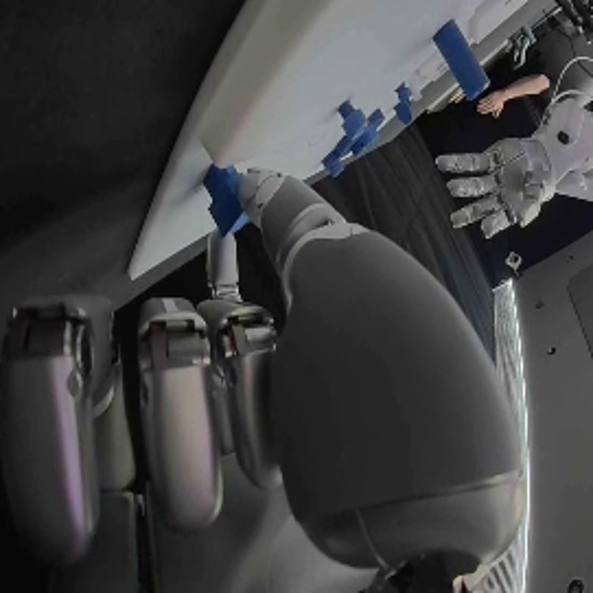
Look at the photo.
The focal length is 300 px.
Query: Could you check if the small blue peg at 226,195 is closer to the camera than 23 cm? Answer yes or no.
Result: Yes.
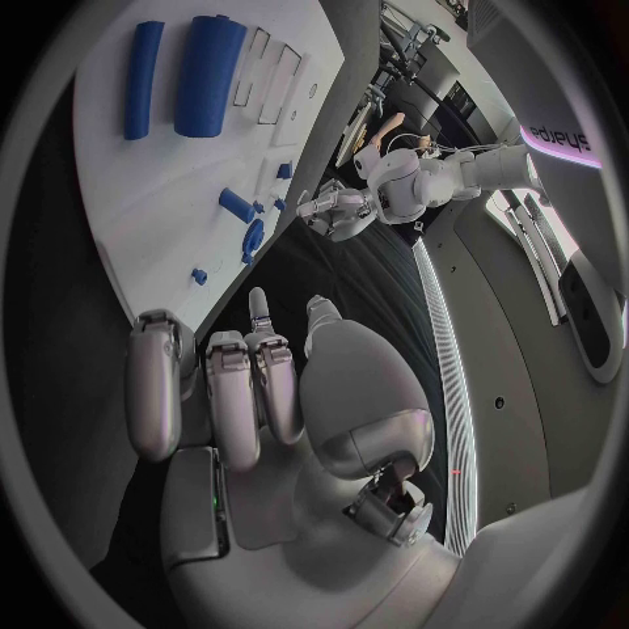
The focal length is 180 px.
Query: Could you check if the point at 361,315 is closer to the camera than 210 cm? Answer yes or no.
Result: Yes.
